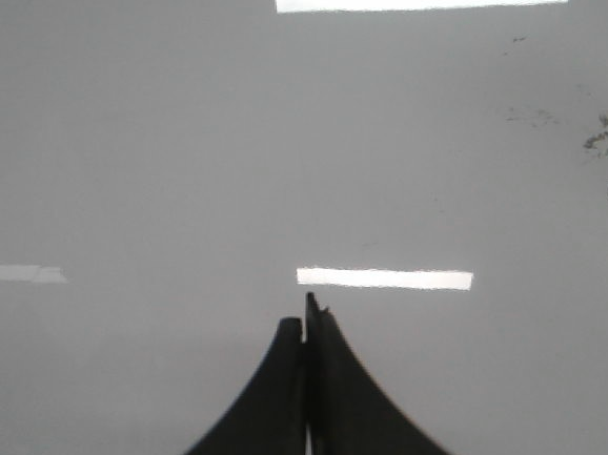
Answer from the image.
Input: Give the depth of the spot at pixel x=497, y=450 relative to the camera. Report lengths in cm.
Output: approx. 30.1 centimetres
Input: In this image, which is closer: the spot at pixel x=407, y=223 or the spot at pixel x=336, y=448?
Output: the spot at pixel x=336, y=448
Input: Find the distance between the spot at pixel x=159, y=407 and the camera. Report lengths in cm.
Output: approx. 33.1 centimetres
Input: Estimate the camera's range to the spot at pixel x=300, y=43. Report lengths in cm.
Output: approx. 34.9 centimetres
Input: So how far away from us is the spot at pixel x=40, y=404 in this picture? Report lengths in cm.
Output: approx. 34.2 centimetres
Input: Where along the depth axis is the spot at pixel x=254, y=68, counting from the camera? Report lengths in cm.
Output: approx. 35.0 centimetres
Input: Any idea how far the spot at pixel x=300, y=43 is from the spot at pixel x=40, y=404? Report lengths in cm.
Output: approx. 29.4 centimetres
